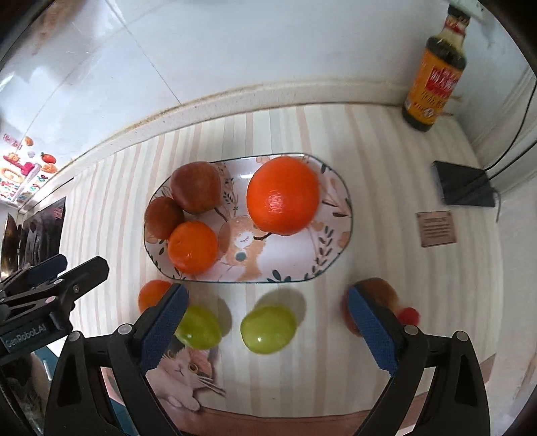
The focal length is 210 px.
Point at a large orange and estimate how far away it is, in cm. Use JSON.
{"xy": [284, 196], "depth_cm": 18.9}
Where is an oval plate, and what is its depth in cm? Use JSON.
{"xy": [336, 241], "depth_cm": 22.7}
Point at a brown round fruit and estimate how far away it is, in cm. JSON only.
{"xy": [163, 217], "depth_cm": 23.1}
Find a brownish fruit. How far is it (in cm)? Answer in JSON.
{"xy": [379, 292], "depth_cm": 17.8}
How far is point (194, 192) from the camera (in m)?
0.23
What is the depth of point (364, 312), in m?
0.09
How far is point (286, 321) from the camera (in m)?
0.20
